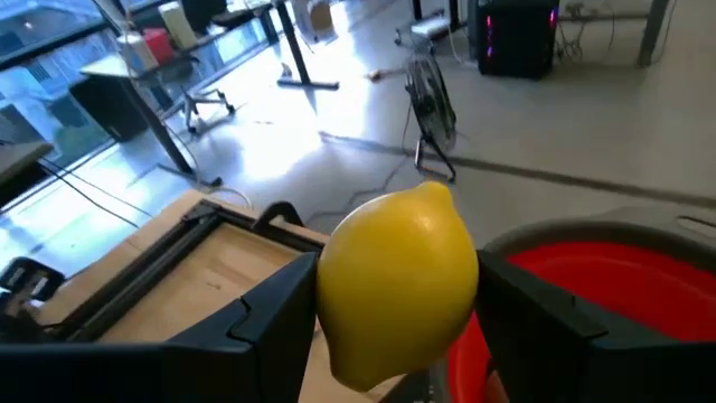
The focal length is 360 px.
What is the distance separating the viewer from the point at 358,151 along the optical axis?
241.9 centimetres

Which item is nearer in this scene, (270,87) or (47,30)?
(47,30)

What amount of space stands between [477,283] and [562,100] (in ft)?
9.000

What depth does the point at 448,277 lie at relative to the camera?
0.083 m

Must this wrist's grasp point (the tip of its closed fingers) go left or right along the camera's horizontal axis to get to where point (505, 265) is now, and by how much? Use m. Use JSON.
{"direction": "right", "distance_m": 0.025}

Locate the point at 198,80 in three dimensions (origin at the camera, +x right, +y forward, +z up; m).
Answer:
(-1.610, 3.477, 1.173)

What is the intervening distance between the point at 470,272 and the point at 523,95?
281.2cm

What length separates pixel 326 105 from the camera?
307.1cm

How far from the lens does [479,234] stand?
169.6 cm

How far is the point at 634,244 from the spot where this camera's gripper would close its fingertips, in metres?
0.210

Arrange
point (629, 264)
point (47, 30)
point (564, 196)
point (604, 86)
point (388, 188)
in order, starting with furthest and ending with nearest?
point (47, 30)
point (604, 86)
point (388, 188)
point (564, 196)
point (629, 264)

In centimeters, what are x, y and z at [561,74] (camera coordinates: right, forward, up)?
(144.8, 266.0, 94.0)

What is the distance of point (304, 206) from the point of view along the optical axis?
2.107 meters

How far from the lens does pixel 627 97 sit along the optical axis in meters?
2.250

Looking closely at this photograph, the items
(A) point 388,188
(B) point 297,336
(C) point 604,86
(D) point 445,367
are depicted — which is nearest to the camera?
(B) point 297,336

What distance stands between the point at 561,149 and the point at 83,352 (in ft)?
7.589

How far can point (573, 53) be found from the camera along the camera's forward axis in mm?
2832

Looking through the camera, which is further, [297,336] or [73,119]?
[73,119]

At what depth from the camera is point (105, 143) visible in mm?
3184

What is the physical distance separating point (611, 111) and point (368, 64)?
2.139 meters

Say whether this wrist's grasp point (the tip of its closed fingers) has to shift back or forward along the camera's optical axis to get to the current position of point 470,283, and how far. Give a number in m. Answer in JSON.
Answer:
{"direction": "back", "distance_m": 0.022}

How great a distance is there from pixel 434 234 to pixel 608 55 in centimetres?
334.8

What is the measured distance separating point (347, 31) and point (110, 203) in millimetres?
3262

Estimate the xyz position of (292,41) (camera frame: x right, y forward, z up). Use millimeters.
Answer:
(-629, 3122, 1380)

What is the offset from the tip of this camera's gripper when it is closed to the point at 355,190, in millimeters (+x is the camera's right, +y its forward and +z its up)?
(-68, 2003, 81)

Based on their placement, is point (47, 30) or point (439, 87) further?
point (47, 30)

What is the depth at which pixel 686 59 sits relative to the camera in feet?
7.864
